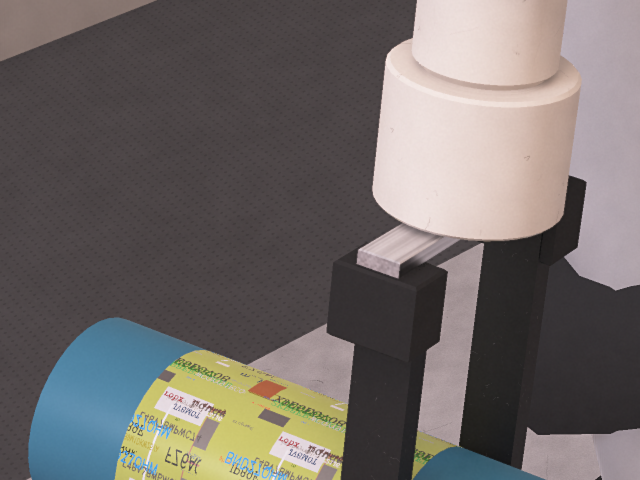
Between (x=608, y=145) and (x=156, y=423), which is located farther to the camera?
(x=608, y=145)

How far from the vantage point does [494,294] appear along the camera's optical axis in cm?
94.2

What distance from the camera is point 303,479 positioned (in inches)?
36.62

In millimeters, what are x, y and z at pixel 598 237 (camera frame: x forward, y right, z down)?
(1210, 128, -1)

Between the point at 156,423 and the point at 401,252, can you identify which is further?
the point at 156,423

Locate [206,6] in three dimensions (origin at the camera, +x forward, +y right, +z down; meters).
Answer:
(4.064, -0.175, -0.359)

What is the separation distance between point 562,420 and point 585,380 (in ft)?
0.104

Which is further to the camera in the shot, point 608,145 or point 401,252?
point 608,145

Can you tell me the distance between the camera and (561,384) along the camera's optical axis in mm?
1233

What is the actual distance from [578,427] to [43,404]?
0.361 m

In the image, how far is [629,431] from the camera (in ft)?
4.127

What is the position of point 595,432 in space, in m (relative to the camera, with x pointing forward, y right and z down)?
(1.268, 0.132, 0.092)

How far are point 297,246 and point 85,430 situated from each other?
2.457 meters

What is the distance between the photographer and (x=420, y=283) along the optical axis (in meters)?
0.842

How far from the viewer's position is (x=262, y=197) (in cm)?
355.0

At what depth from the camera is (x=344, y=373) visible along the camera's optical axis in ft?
5.164

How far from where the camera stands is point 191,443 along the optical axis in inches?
37.45

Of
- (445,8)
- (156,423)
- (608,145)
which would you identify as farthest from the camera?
(608,145)

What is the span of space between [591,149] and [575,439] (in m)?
0.316

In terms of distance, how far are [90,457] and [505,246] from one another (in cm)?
17.3

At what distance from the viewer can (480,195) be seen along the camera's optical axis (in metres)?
0.853

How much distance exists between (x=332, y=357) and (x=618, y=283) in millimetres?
400

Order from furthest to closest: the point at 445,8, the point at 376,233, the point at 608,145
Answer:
the point at 376,233
the point at 608,145
the point at 445,8
